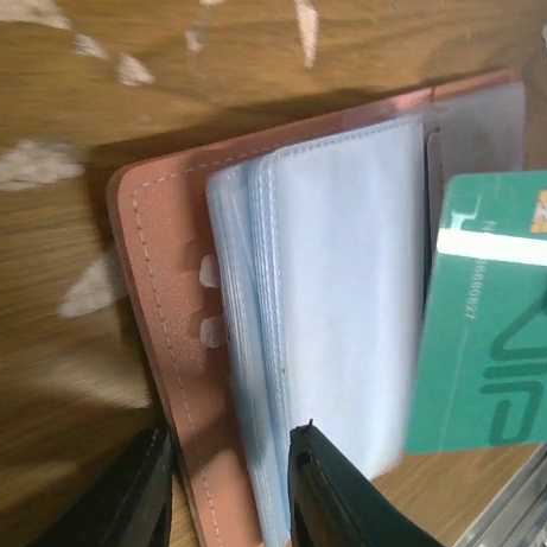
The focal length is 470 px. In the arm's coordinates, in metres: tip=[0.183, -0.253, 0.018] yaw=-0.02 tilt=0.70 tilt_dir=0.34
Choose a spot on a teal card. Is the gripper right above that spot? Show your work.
Teal card: pixel (503, 373)
Where the gripper would land: (207, 441)
Offset right in the picture ≈ 0.084 m
Offset up in the picture ≈ 0.002 m
Picture right, in the arm's axes = (cos(yaw), sin(yaw)) = (cos(-0.02), sin(-0.02)) = (1.000, -0.020)
Picture up, in the arm's axes = (-sin(yaw), cos(yaw)) = (0.020, 1.000)
Move = offset right × picture right + offset up × picture up = 0.084 × (1.000, -0.020) + 0.002 × (0.020, 1.000) = (0.084, 0.000) m
Target = tip + move = (0.183, -0.253) + (0.084, 0.000) = (0.267, -0.253) m
Distance to move = √(0.084² + 0.000²) = 0.084 m
Lined up (within 0.02 m)? 0.084 ≥ 0.02, so no
